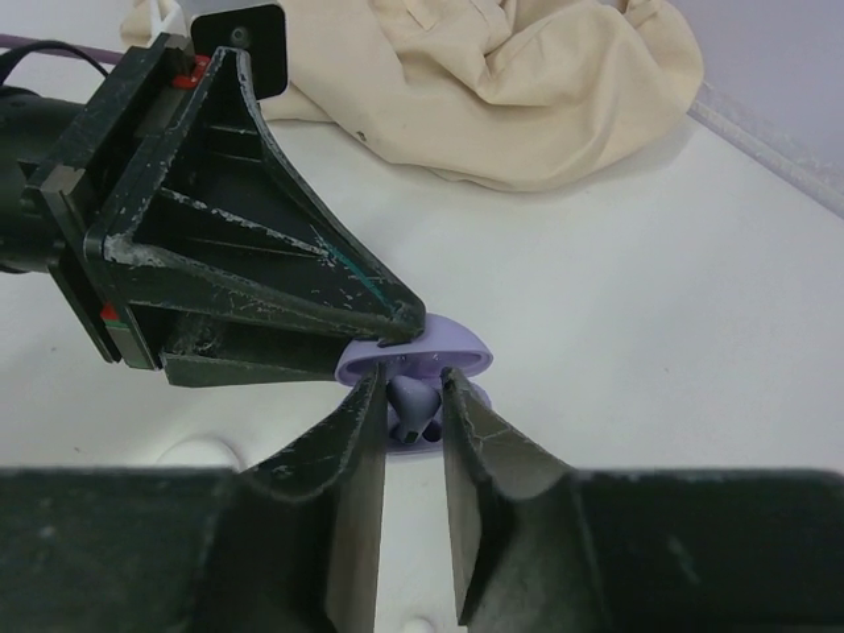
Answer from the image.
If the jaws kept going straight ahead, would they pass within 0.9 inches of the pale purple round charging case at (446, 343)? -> Yes.
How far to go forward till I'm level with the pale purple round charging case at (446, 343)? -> 0.2 inches.
